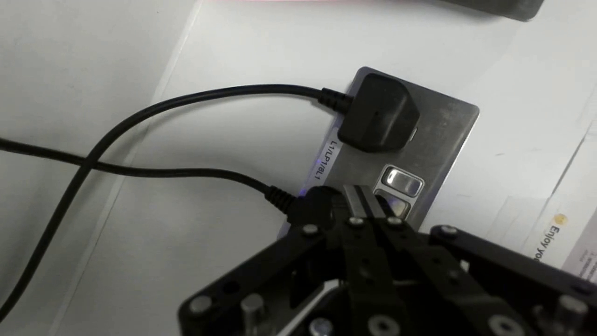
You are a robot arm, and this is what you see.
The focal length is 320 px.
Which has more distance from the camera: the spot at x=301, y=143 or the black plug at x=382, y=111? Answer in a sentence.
Of the black plug at x=382, y=111 and the spot at x=301, y=143, the one with the larger depth is the spot at x=301, y=143.
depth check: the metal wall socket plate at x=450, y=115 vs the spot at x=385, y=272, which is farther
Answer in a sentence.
When the metal wall socket plate at x=450, y=115 and the spot at x=385, y=272 are compared by camera distance, the farther is the metal wall socket plate at x=450, y=115.
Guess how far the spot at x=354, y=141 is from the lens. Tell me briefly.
The depth of the spot at x=354, y=141 is 20.7 cm.
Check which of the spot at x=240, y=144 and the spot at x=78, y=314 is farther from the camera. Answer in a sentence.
Of the pair the spot at x=240, y=144 and the spot at x=78, y=314, the one farther out is the spot at x=78, y=314.
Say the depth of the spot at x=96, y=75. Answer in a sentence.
From the viewpoint of this photo, the spot at x=96, y=75 is 23.8 cm away.
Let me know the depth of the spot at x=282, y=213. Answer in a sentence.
The spot at x=282, y=213 lies at roughly 24.8 cm from the camera.
